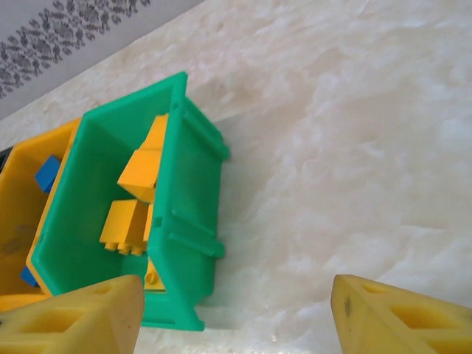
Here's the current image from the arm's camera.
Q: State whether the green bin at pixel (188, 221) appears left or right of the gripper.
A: left
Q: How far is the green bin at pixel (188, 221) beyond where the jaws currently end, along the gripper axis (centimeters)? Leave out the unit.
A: 8.8
